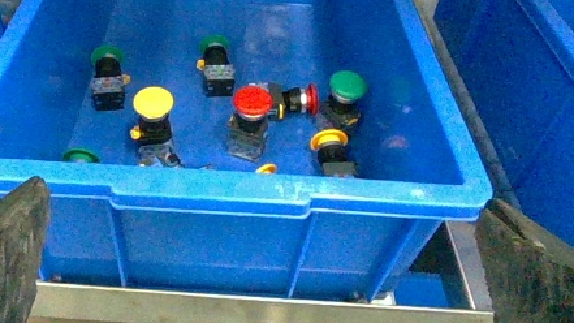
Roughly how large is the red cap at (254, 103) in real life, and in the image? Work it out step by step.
Real span ≈ 4.0 cm
Endpoints: (239, 88), (266, 115)
Apparent span = √((266 − 239)² + (115 − 88)²) = 38 px
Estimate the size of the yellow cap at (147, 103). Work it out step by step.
Real span ≈ 4.0 cm
Endpoints: (133, 103), (173, 103)
Apparent span = 173 − 133 = 40 px
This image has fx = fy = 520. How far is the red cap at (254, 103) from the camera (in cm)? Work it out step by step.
Distance = focal length × real span ÷ apparent span = 520 × 4.0 ÷ 38 = 54.7 cm
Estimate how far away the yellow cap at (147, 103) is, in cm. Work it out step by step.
Distance = focal length × real span ÷ apparent span = 520 × 4.0 ÷ 40 = 52.0 cm
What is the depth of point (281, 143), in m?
0.57
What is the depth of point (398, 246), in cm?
36.6
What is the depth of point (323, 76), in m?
0.65
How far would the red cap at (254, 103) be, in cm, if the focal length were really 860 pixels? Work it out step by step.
Distance = focal length × real span ÷ apparent span = 860 × 4.0 ÷ 38 = 90.5 cm
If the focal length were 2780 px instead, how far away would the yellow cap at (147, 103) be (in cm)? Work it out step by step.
Distance = focal length × real span ÷ apparent span = 2780 × 4.0 ÷ 40 = 278.0 cm
